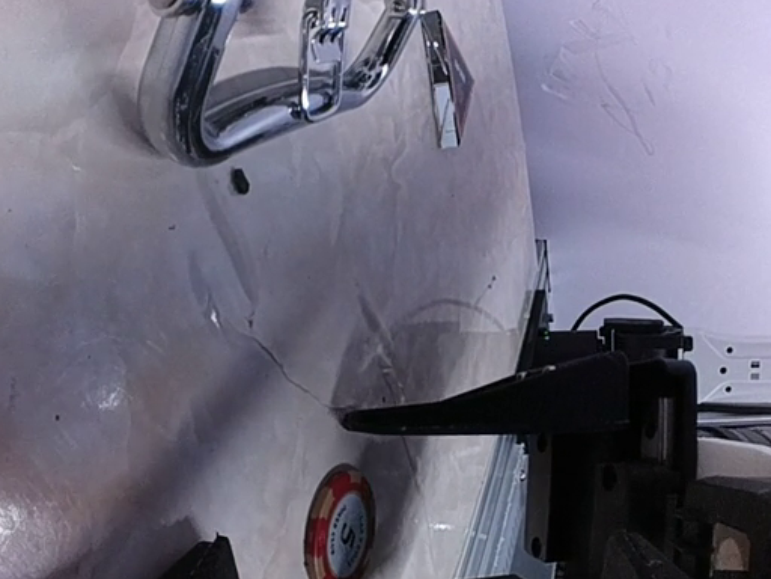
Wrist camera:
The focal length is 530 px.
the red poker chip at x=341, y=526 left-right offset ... left by 2.2 cm
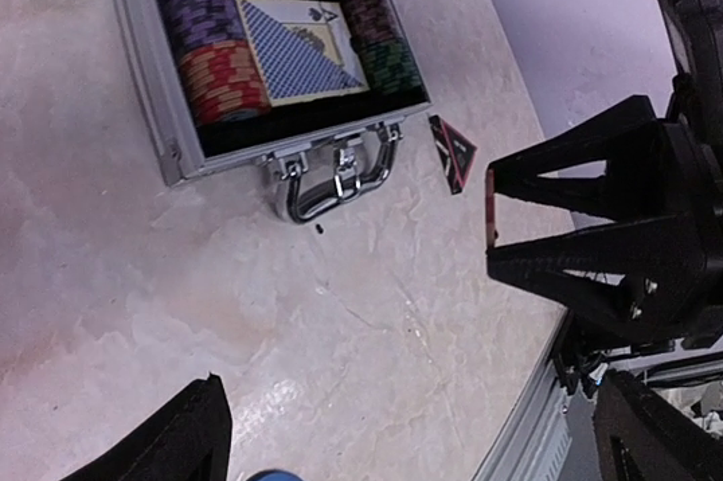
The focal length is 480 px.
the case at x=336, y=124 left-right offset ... left by 3.8 cm
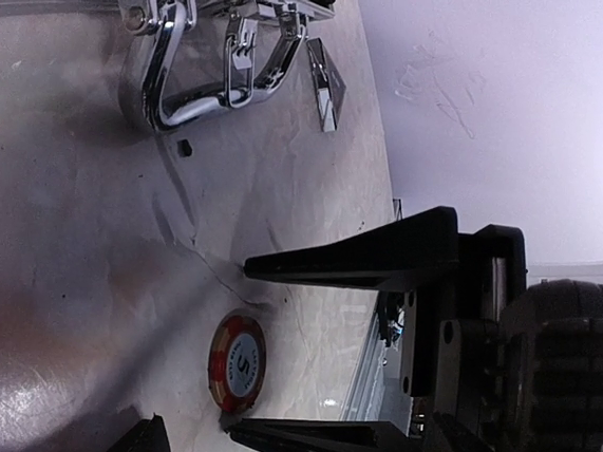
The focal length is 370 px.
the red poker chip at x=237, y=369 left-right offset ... left by 2.2 cm
